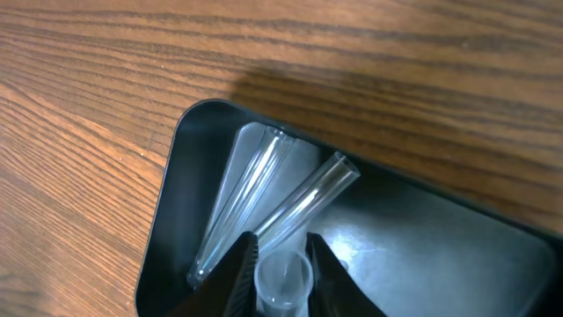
1. Quick check: fingertips to the tray at (x=176, y=167), along the approach axis, how far?
Looks like 49mm.
2. Measure the sideways offset of the tray at (x=176, y=167) from the jaws.
Around 52mm to the left.
3. Along the gripper frame's vertical axis, how far is the tray at (x=176, y=167) from where the gripper points?
Go 4mm up.
